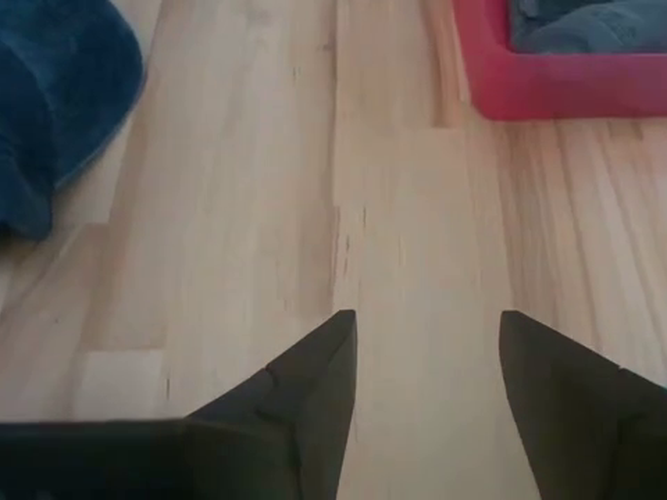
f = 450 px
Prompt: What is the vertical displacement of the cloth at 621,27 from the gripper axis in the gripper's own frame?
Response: Up by 8.8 centimeters

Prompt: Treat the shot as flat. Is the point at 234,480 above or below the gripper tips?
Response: Below

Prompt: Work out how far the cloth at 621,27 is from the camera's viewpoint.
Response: Approximately 26.9 centimeters

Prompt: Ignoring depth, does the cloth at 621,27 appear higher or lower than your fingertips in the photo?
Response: Higher

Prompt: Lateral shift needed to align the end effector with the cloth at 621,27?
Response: Right by 12.7 centimeters

